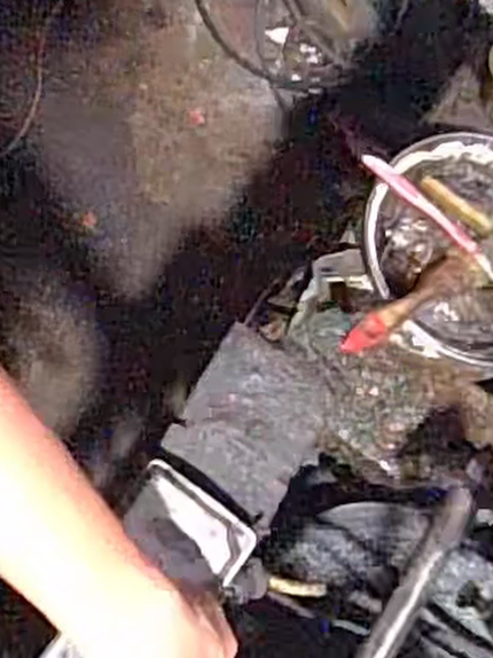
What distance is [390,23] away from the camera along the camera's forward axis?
1514 millimetres

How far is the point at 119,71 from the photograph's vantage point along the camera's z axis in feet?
4.938

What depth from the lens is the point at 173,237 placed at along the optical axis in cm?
146.7

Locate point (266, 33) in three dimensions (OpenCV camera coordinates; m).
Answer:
(0.036, -0.525, 1.548)

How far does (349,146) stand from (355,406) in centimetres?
92.0

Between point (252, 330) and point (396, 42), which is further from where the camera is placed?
point (396, 42)

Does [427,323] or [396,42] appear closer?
[427,323]

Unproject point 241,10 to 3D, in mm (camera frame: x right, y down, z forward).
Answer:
(-9, -572, 1559)

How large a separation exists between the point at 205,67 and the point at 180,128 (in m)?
0.115

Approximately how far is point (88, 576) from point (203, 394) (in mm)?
260

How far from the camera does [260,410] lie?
2.154ft

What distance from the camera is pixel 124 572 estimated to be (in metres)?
0.414

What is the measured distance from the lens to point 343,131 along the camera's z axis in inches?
60.02

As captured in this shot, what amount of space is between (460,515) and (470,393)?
12.6 centimetres

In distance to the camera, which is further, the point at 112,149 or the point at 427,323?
the point at 112,149

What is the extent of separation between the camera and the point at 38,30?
1563mm

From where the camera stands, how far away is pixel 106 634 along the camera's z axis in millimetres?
423

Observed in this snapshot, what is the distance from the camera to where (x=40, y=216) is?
57.08 inches

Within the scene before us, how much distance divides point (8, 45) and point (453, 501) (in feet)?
4.136

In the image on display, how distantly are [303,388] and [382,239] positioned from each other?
0.128 m

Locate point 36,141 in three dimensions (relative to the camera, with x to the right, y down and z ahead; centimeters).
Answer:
(-35.3, -31.5, 146.3)
